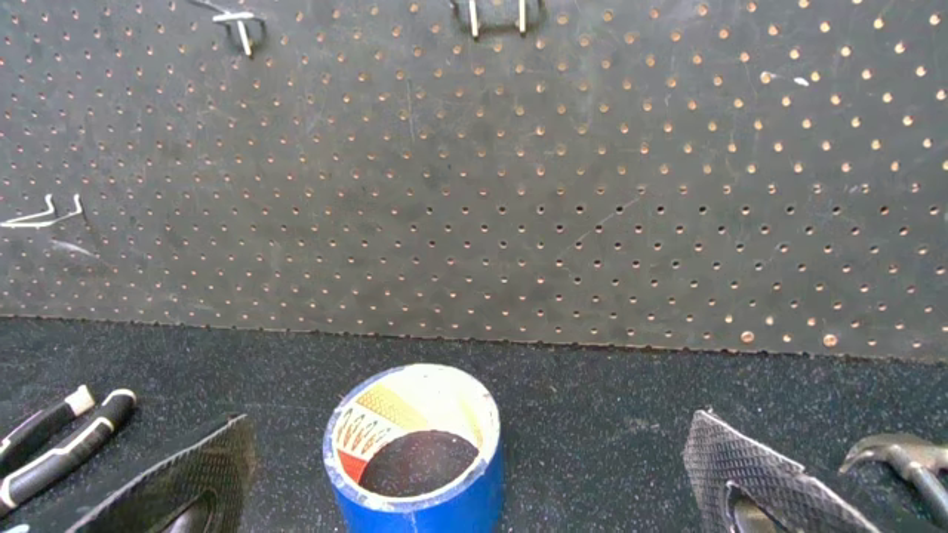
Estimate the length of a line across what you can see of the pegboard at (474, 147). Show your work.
Actual span ≈ 20.7 cm
Edge pixels: (474, 39), (474, 336)
Span in pixels = 336 − 39 = 297 px
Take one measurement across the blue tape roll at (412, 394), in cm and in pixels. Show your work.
Actual span ≈ 8.2 cm
Edge pixels: (323, 449), (499, 447)
Span in pixels = √((499 − 323)² + (449 − 447)²) = 176 px
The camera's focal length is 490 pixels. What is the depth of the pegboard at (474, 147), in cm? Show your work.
Depth = focal length × actual span / span in pixels = 490 × 20.7 / 297 = 34.2 cm
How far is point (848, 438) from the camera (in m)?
0.270
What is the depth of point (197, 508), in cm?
7.8
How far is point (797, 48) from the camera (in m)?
0.273
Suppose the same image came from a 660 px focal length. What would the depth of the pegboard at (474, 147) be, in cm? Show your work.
Depth = focal length × actual span / span in pixels = 660 × 20.7 / 297 = 46.0 cm
